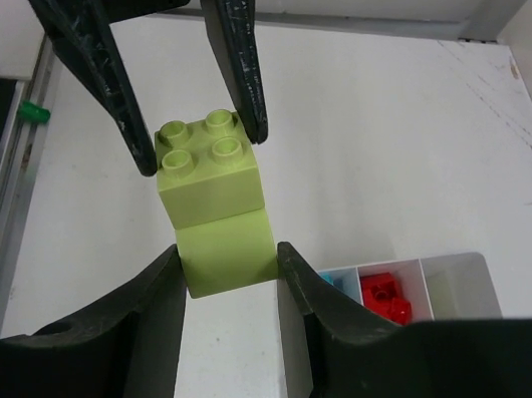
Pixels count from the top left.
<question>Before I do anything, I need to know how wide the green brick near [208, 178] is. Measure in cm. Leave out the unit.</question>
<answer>3.1</answer>
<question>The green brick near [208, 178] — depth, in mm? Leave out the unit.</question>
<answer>121</answer>
